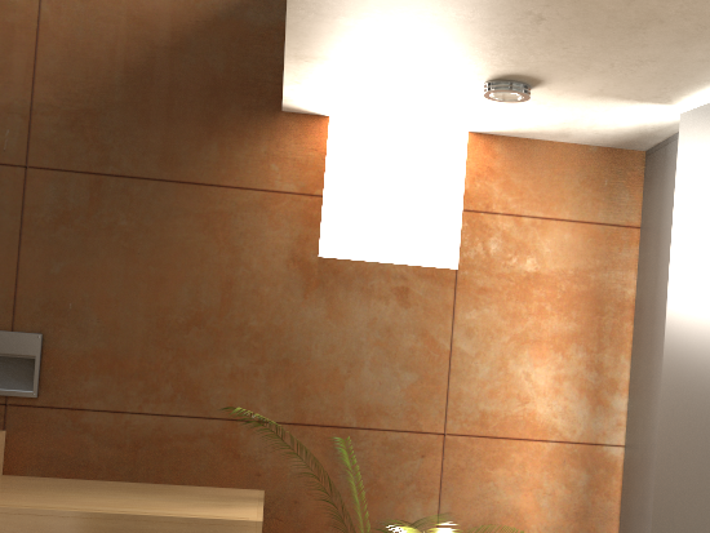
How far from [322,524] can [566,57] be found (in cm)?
221

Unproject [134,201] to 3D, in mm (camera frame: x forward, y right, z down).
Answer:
(4867, -903, -261)

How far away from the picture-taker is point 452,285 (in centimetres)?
493

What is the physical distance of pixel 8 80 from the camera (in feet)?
16.0

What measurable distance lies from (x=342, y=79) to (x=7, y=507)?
1914 millimetres

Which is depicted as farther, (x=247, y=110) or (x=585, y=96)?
(x=247, y=110)

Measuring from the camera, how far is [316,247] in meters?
4.91

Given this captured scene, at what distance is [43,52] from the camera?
16.1 feet

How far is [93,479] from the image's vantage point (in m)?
4.75

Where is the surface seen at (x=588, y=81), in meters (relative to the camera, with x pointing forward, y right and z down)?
(4.04, 0.82, -0.65)

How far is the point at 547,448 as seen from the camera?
4.90m

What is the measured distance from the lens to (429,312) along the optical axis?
16.1ft

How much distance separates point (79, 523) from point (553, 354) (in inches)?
85.2

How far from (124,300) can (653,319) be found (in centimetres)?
220

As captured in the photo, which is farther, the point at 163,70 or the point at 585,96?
the point at 163,70

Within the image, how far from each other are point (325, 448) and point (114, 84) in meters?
1.74

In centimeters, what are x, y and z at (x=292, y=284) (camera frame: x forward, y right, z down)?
(488, -26, 8)

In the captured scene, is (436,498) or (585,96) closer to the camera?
(585,96)

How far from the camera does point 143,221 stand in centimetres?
486

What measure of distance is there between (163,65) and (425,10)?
1.78 m

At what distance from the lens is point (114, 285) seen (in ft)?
15.8
